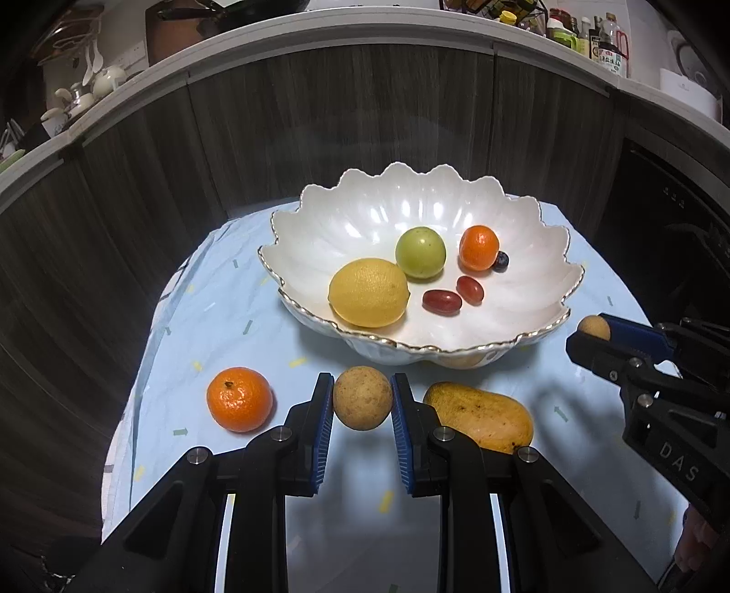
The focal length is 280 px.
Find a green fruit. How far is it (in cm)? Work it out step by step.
Location: (420, 252)
Opposite edges: (420, 226), (420, 280)
Apparent size = 280 - 226 = 54 px
Actual size ≈ 5.0 cm
Distance from the camera = focal length · actual size / apparent size = 280 · 5.0 / 54 = 25.9 cm
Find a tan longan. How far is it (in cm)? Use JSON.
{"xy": [362, 404], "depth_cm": 10.2}
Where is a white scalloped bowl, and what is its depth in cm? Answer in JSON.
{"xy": [320, 219], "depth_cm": 29.2}
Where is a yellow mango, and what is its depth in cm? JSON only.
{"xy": [484, 418], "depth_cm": 14.2}
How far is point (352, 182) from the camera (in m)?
0.31
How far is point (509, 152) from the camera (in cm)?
47.9
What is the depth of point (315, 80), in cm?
36.9
